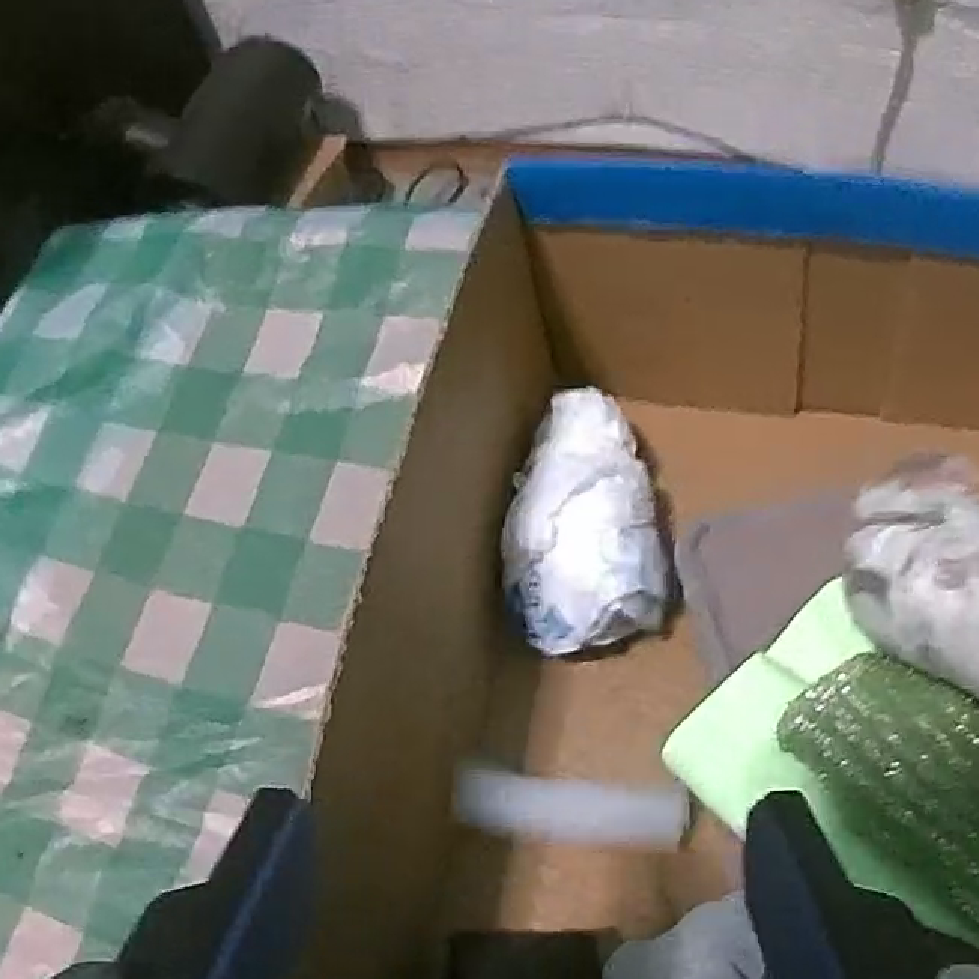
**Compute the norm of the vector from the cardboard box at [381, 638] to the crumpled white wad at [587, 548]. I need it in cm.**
8.5 centimeters.

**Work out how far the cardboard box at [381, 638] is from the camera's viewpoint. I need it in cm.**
20.8 centimeters.

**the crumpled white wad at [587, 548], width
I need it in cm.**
5.0 centimeters.

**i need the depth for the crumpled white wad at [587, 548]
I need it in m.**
0.272 meters.

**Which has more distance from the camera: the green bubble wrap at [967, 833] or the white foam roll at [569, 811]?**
The white foam roll.

